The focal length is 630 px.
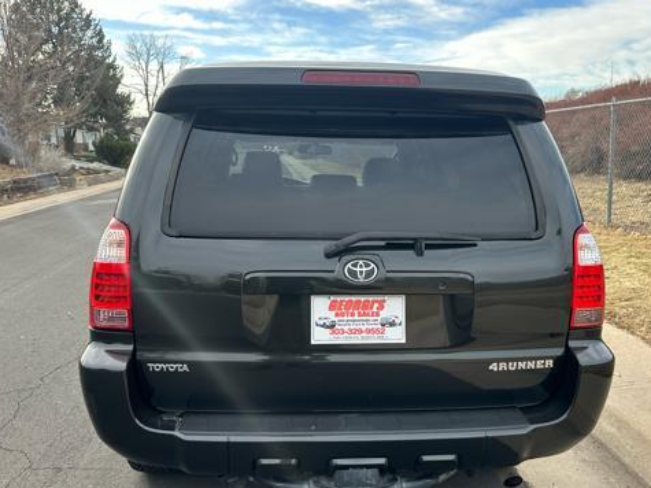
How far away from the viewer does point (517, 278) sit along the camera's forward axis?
2.21 m

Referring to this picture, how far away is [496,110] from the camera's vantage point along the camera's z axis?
2.32 m

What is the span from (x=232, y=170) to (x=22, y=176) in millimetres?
22852

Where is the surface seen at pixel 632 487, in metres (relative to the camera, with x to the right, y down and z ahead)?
(1.49, 1.18, 2.97)

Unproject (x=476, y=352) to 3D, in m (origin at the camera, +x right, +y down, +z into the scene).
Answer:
(0.54, 0.39, 2.22)

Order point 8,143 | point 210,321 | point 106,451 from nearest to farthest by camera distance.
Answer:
point 210,321 < point 106,451 < point 8,143

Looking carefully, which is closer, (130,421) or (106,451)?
(130,421)

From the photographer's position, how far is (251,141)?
2330mm

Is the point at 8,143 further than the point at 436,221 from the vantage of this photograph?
Yes

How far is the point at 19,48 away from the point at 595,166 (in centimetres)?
2218

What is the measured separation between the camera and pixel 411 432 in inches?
84.8

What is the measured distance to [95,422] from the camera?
7.40 feet

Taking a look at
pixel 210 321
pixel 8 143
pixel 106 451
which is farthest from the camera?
pixel 8 143

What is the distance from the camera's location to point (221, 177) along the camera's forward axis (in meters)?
2.28

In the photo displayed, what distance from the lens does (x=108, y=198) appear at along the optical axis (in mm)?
21111

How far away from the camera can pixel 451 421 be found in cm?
222

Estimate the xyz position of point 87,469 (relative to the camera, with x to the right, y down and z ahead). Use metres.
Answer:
(-1.21, 1.15, 3.18)

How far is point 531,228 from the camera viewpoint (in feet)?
7.47

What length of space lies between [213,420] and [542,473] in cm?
184

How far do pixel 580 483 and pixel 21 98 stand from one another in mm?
26743

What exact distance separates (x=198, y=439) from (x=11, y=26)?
27468mm

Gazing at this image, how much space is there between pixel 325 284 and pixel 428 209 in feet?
1.54
